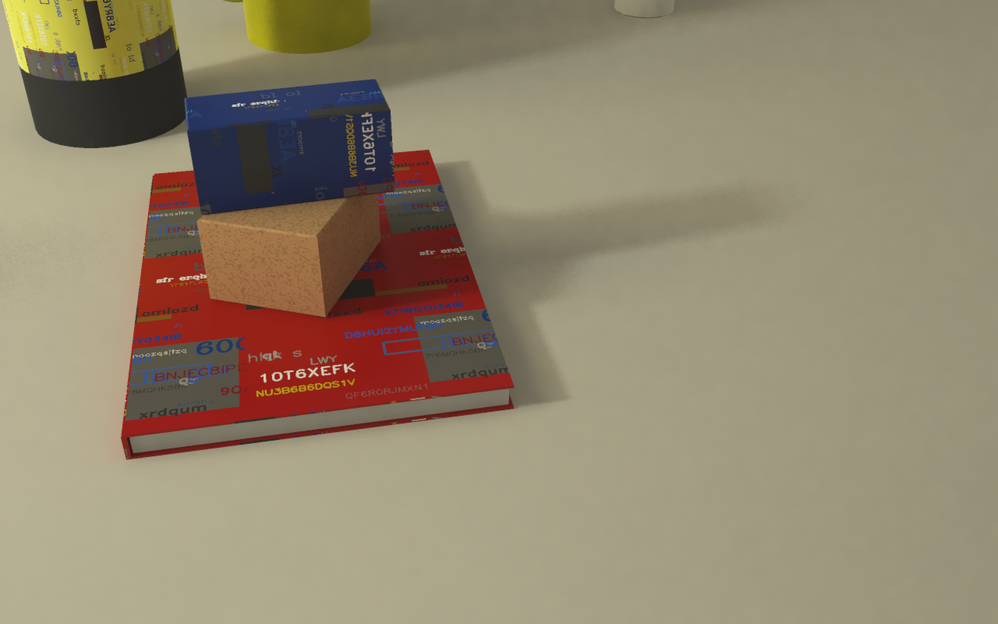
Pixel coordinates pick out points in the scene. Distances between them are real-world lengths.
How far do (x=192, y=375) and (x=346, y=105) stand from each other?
0.124 meters

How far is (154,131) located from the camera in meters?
0.618

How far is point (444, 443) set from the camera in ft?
1.313

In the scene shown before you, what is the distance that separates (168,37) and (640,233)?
292mm

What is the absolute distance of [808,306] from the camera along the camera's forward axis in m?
0.476

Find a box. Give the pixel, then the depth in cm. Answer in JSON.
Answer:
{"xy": [290, 145], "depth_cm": 43.3}

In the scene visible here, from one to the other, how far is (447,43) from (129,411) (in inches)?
16.82

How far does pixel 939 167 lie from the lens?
591mm

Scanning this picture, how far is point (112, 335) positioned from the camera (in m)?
0.457

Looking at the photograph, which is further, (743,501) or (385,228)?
(385,228)

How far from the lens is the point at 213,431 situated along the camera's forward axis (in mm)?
396

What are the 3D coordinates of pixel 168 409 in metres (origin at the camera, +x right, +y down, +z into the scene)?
(-0.122, 0.036, 0.398)

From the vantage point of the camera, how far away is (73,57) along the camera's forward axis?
578mm

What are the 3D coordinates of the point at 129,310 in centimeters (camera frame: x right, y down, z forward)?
(-16.2, -0.1, 47.2)

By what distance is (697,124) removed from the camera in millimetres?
637

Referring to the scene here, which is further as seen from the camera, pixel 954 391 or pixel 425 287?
pixel 425 287

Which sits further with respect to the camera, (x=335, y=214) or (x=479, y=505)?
(x=335, y=214)

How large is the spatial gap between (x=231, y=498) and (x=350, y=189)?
0.142 metres
